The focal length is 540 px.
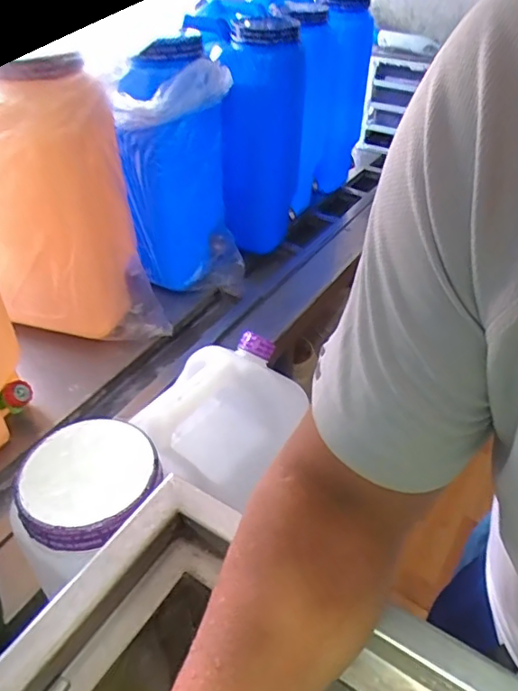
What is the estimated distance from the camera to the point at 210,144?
0.87 m

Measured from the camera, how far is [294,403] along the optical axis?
605 mm

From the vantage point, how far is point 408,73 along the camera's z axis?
1.41 meters

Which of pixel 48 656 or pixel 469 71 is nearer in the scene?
pixel 469 71

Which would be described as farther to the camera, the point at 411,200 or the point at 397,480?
the point at 397,480

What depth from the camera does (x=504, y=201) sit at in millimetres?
192

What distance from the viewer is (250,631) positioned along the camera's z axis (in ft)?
0.99

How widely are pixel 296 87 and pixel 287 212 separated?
9.63 inches

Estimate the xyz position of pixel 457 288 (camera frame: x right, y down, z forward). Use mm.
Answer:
(80, -23, 218)

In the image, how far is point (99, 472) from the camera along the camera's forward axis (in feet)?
1.54

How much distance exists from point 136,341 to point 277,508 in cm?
62.2

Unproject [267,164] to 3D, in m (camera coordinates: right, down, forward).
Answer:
(0.016, -0.345, 1.027)

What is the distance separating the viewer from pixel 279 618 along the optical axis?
302 millimetres

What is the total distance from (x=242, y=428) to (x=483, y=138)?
44.1cm

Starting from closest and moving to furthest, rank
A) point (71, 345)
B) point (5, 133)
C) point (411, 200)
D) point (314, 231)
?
point (411, 200), point (5, 133), point (71, 345), point (314, 231)

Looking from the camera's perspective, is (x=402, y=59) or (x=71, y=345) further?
(x=402, y=59)

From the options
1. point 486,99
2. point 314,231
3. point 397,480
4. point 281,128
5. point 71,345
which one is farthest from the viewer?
point 314,231

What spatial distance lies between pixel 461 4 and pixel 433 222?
57.57 inches

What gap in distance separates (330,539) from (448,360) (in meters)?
0.14

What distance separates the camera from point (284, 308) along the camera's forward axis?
1.02 m

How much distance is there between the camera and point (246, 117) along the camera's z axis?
93.4 centimetres

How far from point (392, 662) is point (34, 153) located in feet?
2.20

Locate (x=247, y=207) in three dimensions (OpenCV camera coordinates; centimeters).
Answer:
(-2.2, -26.9, 105.1)
